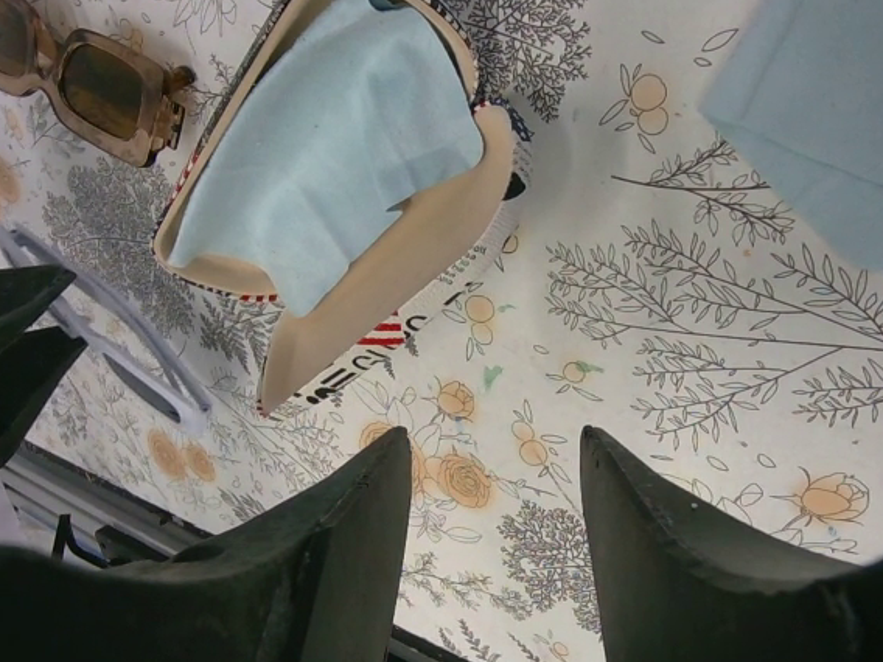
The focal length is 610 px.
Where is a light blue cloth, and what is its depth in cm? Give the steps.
Pixel: (356, 123)
Edge pixels: (252, 91), (381, 230)
Apparent size = √((381 - 252)² + (230 - 91)²) = 190 px
Physical size ≈ 6.0 cm
Depth = focal length · physical size / apparent size = 610 · 6.0 / 190 = 19.3 cm
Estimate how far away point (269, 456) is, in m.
0.345
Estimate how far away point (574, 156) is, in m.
0.189
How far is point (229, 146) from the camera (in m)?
0.200
